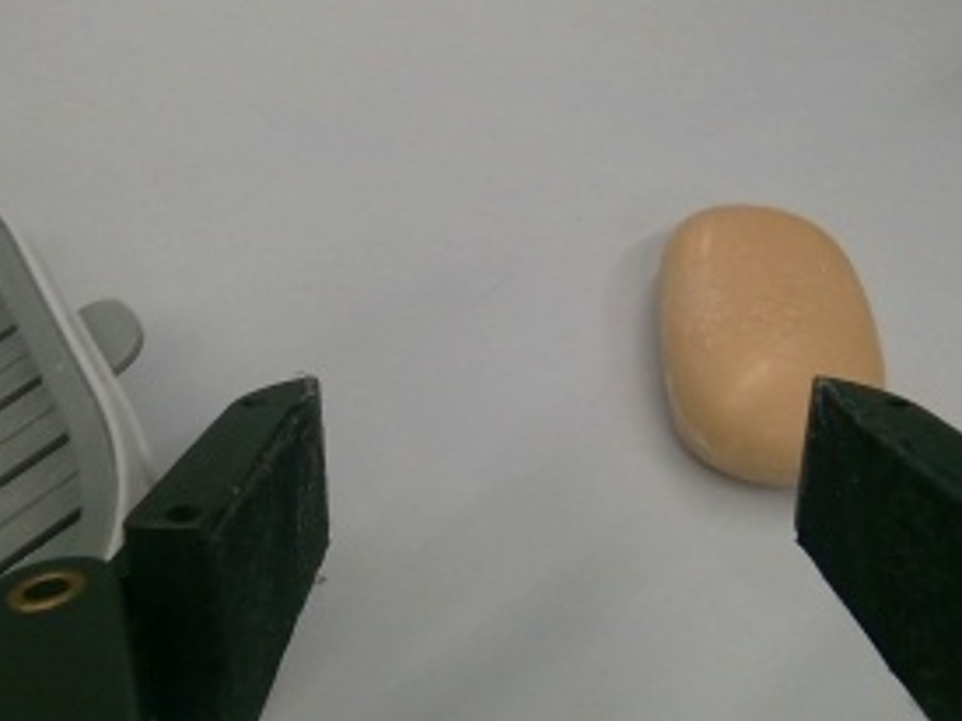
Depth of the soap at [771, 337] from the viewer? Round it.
I'd estimate 19 cm.
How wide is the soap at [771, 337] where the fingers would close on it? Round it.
That'd be about 6 cm.
